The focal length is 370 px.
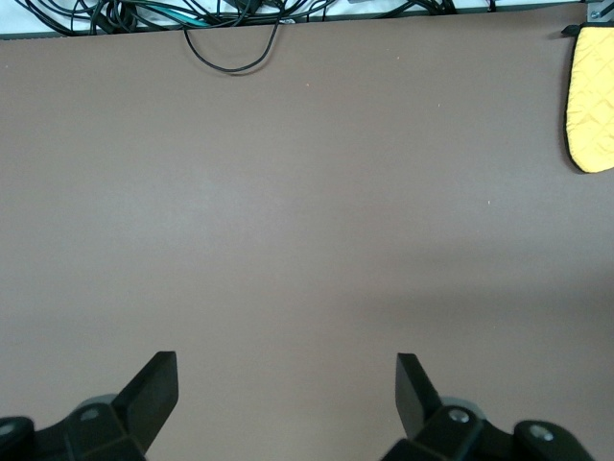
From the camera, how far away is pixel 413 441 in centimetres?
9.0

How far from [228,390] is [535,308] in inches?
20.97

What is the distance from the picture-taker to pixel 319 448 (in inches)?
24.75

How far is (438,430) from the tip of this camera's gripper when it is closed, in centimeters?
7.9

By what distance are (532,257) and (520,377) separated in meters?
0.201

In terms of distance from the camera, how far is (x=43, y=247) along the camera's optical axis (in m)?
0.642

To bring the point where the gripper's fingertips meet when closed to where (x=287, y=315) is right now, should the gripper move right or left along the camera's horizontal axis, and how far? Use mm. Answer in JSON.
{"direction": "left", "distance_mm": 28}

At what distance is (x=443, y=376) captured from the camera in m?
0.618

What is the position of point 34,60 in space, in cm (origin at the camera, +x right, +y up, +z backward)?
(-47.7, 30.0, -63.8)

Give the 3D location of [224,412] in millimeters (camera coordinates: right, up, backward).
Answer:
(-148, -305, -634)

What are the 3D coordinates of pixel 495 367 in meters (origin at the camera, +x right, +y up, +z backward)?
(0.309, -0.221, -0.615)

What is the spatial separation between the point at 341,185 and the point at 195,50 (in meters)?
0.337

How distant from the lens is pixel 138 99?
631 millimetres

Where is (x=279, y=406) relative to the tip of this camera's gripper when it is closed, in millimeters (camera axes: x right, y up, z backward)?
(-41, -230, -466)

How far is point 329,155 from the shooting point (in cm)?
62.0

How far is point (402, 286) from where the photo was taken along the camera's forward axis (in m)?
0.618

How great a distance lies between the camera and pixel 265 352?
629 mm

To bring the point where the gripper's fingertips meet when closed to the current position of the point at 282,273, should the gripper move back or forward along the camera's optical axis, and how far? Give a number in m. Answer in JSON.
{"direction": "forward", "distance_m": 0.461}

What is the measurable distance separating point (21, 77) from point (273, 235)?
1.697 ft

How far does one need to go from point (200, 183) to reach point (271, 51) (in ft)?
0.828

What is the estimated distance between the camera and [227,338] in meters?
0.631

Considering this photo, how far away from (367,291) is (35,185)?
602 mm
